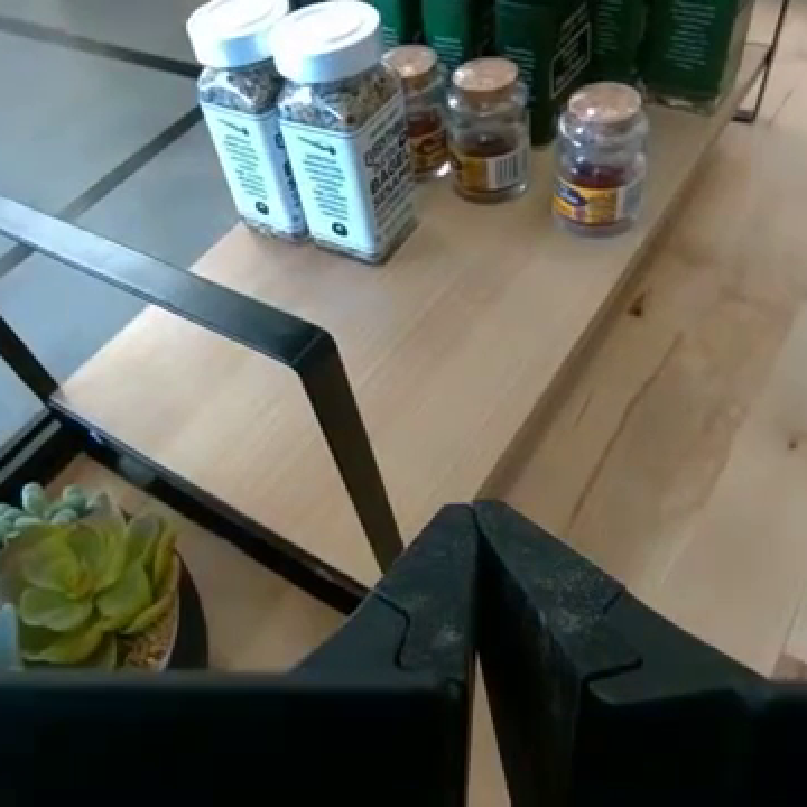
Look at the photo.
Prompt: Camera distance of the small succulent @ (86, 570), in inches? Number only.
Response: 9.3

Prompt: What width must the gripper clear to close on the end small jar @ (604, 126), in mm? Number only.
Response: 39

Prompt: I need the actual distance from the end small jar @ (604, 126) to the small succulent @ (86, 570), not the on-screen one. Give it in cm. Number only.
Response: 26.6

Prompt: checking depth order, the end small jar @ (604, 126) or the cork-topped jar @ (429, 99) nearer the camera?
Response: end small jar

